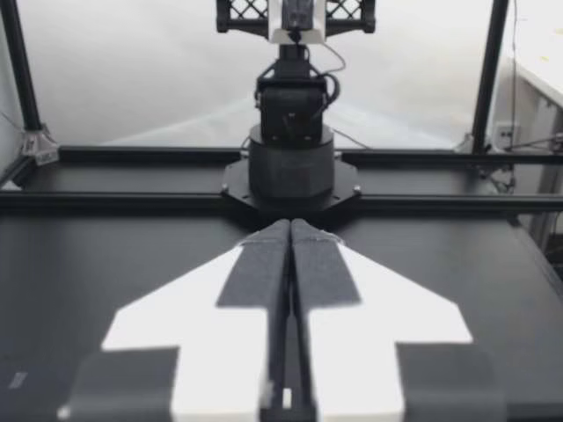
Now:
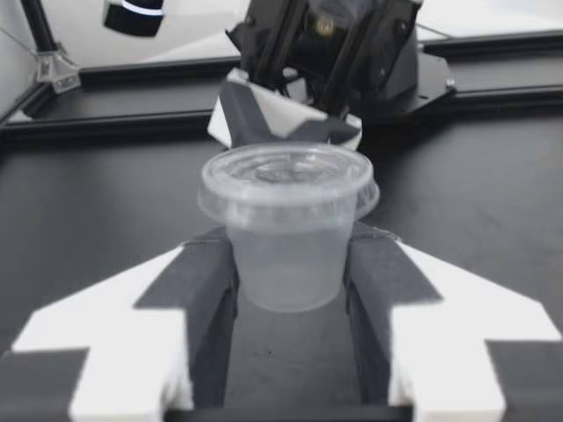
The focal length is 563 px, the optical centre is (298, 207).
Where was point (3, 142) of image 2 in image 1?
out of view
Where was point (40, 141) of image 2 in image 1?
[29, 208]
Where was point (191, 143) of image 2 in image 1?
[152, 220]
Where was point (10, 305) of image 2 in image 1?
[18, 337]
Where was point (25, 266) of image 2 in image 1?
[26, 309]
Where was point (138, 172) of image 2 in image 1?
[114, 240]
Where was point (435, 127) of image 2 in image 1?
[343, 220]
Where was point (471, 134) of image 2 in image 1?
[368, 228]
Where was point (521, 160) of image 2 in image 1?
[400, 250]
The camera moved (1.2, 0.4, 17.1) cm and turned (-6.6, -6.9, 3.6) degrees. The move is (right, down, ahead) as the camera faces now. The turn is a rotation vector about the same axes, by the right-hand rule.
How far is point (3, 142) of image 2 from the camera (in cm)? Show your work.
Same point in image 1: out of view, so can't triangulate
Estimated depth: about 61.4 cm
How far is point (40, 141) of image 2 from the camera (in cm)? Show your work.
Same point in image 1: (29, 208)
Lens distortion: small
With the camera's turn undone = (29, 208) rotated by (6.6, 6.9, -3.6) degrees = (106, 159)
Parallax in x = 106 - 40 = 66 px
Pixels from centre = 106 - 298 = -192 px
Depth = (focal length * move right - pixels from centre * move ahead) / parallax = (563 * 1.2 - (-192) * 17.1) / 66 = (675.6 - (-3283.2)) / 66 = 3958.8 / 66 = 60.0 cm
